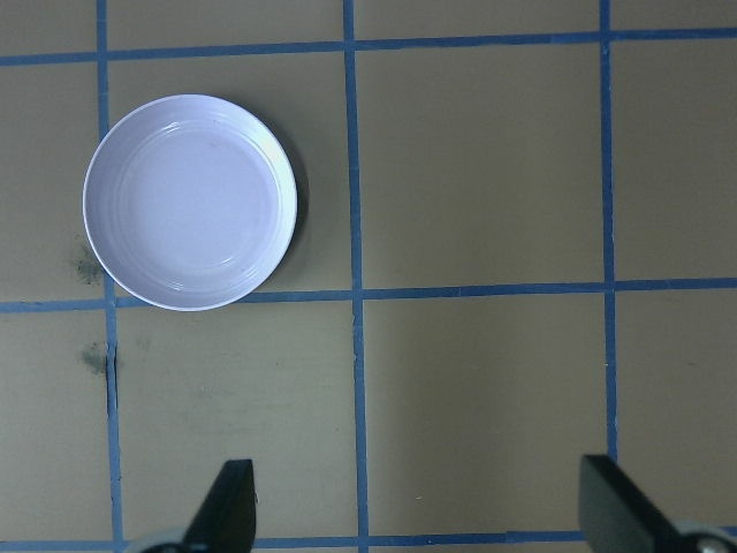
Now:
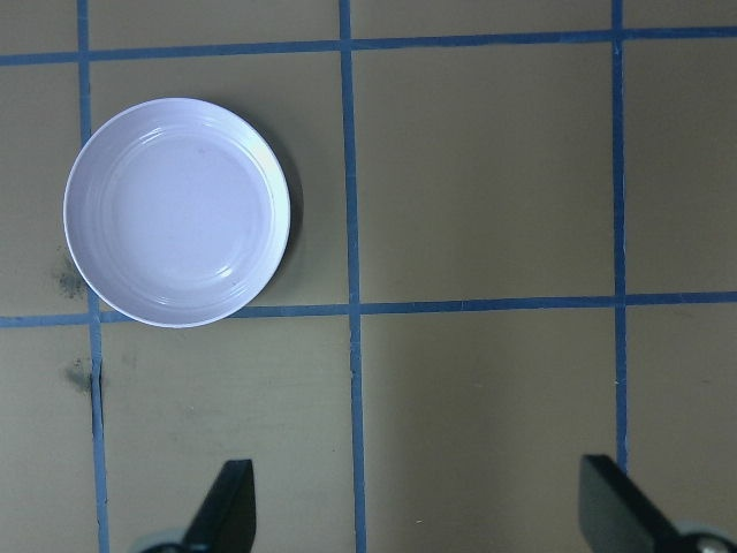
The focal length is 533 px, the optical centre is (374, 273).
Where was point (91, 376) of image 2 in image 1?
[107, 358]
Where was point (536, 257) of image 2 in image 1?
[529, 245]
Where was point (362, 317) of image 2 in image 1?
[364, 302]
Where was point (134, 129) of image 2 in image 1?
[149, 124]
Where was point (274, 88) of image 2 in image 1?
[282, 85]
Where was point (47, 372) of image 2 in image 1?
[65, 355]
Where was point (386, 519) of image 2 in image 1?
[387, 495]
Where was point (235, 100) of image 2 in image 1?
[245, 97]
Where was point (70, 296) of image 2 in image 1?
[87, 282]
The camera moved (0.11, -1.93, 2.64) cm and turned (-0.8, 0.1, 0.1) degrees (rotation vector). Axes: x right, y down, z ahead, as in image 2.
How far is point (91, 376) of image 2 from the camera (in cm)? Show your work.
Match in image 1: (107, 358)
Lens distortion: small
With the camera's turn undone = (107, 358) rotated by (0.8, -0.1, -0.1) degrees = (107, 351)
Parallax in y = 351 - 376 = -25 px
Pixels from centre = 351 - 273 = 78 px
Depth = (focal length * move down - pixels from centre * move ahead) / parallax = (533 * (-1.93) - 78 * 2.64) / (-25) = (-1028.69 - 205.92) / (-25) = -1234.61 / (-25) = 49.4 cm
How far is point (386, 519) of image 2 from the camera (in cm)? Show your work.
Match in image 1: (387, 495)
Lens distortion: small
With the camera's turn undone = (387, 495) rotated by (0.8, -0.1, -0.1) degrees = (386, 486)
Parallax in y = 486 - 519 = -33 px
Pixels from centre = 486 - 273 = 213 px
Depth = (focal length * move down - pixels from centre * move ahead) / parallax = (533 * (-1.93) - 213 * 2.64) / (-33) = (-1028.69 - 562.32) / (-33) = -1591.01 / (-33) = 48.2 cm
